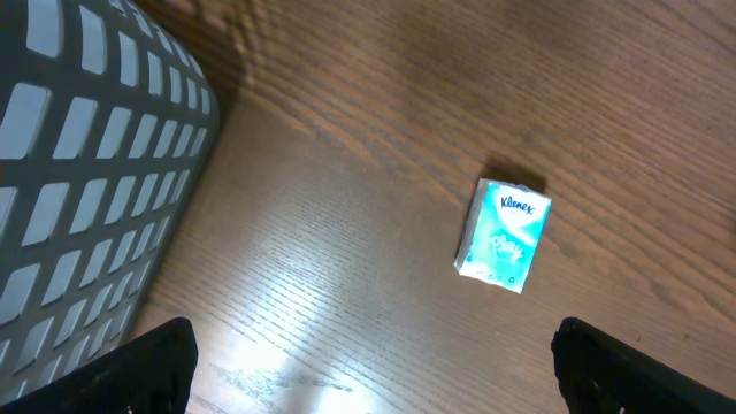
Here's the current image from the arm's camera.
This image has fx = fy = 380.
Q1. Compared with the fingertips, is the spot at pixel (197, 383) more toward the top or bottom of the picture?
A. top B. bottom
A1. B.

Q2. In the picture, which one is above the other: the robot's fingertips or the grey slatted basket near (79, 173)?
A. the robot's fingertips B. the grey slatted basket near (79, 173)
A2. B.

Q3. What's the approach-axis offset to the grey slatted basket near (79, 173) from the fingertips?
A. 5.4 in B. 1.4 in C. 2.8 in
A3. C.

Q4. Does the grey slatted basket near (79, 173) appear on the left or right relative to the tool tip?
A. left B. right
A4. A.

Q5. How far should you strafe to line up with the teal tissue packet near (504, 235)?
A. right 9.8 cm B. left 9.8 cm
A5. A.

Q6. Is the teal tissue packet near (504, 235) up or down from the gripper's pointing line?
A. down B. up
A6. A.

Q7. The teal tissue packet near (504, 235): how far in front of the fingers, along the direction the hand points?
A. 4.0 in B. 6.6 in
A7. B.

